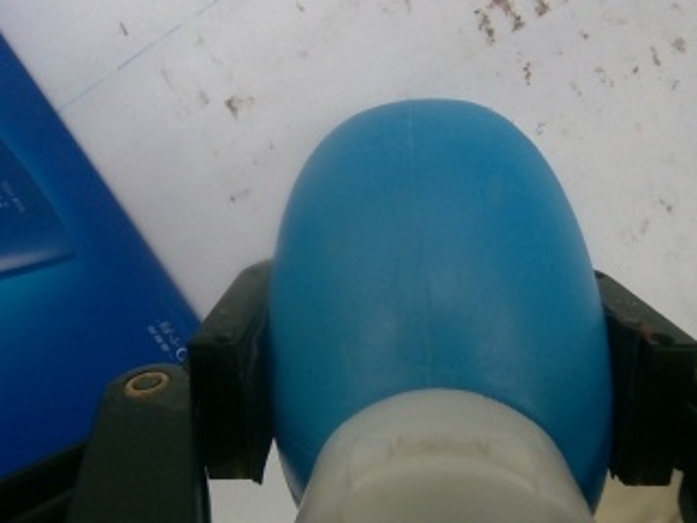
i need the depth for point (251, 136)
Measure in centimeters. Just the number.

21.9

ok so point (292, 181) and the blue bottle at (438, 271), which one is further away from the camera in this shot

point (292, 181)

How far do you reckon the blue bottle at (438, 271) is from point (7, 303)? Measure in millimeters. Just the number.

158

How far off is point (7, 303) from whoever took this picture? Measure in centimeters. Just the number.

16.5

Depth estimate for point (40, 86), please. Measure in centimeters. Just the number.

23.0

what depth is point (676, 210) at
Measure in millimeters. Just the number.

208

